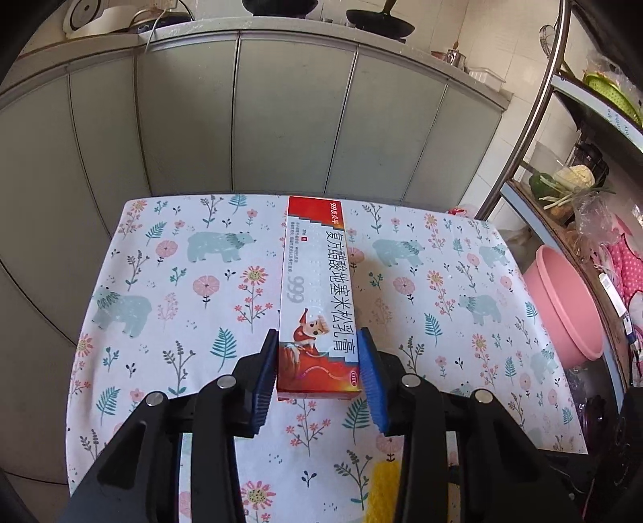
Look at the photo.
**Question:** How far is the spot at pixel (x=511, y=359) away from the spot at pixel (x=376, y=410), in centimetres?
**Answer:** 22.5

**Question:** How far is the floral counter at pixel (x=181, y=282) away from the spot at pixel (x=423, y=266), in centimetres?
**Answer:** 23.9

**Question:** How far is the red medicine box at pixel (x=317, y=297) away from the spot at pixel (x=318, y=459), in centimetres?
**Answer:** 10.5

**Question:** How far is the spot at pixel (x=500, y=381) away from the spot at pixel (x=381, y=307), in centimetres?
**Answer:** 14.6

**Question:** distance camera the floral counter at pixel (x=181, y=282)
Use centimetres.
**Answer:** 18.6

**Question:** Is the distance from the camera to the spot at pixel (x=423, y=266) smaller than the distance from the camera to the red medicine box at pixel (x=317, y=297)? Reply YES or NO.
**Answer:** NO

